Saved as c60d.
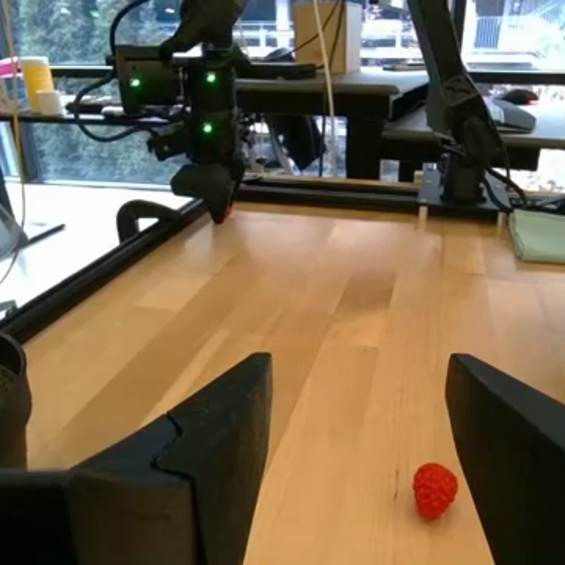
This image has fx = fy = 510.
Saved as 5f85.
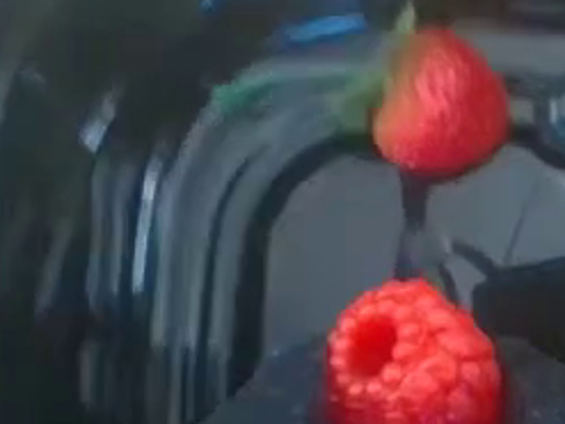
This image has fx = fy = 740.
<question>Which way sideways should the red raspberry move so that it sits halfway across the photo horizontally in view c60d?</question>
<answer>Left</answer>
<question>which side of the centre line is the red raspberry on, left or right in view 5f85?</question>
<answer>Right</answer>
